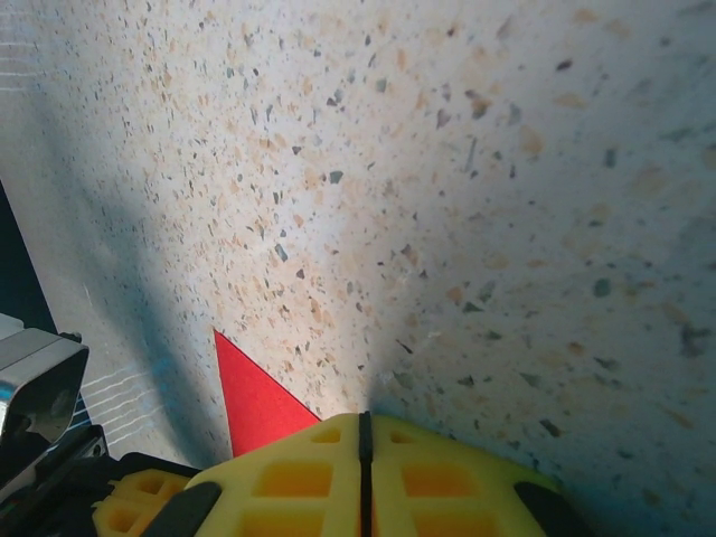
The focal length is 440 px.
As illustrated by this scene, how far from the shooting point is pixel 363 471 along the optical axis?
0.226 ft

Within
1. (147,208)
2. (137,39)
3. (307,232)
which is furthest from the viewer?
(147,208)

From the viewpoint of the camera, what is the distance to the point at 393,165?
0.07 meters

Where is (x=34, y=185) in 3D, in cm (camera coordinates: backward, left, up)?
(-34.9, 26.2, 7.1)

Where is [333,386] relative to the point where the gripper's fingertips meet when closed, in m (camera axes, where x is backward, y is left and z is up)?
(-0.008, 0.007, 0.008)

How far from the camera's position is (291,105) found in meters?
0.08

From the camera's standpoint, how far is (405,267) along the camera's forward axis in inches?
2.86

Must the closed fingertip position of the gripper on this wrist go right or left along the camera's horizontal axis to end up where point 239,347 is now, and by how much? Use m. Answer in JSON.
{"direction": "left", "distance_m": 0.038}

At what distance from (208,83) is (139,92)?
0.154 ft

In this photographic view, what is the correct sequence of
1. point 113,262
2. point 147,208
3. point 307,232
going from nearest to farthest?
point 307,232
point 147,208
point 113,262

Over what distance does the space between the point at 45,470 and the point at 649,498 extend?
225 millimetres

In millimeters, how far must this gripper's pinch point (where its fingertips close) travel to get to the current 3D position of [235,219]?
61

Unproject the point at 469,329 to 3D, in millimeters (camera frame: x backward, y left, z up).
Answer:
(-67, -17, -9)

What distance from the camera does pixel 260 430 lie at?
14.3 cm

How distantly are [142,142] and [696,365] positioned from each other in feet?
0.51

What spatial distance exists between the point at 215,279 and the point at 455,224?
9.1 centimetres

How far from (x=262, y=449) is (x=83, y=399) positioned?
676 millimetres

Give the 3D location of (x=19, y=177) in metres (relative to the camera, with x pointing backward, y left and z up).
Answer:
(-0.405, 0.318, 0.089)

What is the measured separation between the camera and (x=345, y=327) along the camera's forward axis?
91mm

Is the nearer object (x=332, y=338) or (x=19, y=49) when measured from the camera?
(x=332, y=338)

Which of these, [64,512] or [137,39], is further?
[64,512]

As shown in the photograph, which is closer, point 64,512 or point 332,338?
point 332,338

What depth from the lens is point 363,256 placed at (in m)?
0.08

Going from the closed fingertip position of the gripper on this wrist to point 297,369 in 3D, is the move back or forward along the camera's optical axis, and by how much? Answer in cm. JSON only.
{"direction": "forward", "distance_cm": 1.9}

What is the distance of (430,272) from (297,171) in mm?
35

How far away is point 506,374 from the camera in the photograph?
0.210 ft

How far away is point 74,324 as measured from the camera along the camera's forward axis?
0.43 meters
